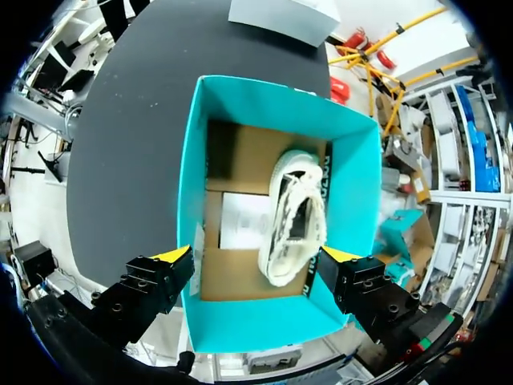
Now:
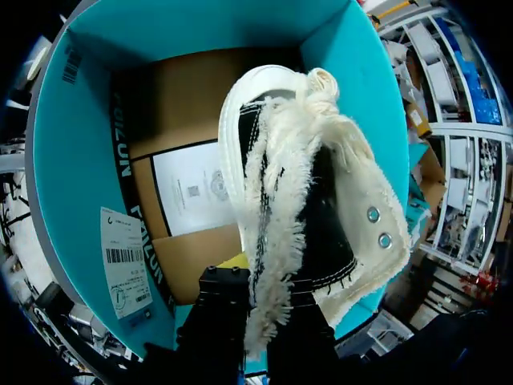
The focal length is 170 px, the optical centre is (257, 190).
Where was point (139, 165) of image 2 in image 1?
[212, 195]
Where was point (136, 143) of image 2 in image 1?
[213, 179]
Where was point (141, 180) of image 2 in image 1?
[211, 205]
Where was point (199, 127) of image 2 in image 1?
[257, 182]
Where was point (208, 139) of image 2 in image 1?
[262, 193]
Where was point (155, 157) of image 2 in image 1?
[225, 194]
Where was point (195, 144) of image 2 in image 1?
[253, 194]
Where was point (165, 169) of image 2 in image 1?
[230, 204]
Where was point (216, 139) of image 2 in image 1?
[267, 194]
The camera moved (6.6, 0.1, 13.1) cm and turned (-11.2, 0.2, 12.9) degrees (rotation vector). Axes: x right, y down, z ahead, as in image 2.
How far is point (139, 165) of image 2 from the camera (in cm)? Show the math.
Match in image 1: (212, 195)
Lens distortion: too large to triangulate
Estimated depth: about 18.6 cm
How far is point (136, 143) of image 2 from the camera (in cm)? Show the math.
Match in image 1: (213, 179)
Lens distortion: too large to triangulate
Estimated depth: about 17.9 cm
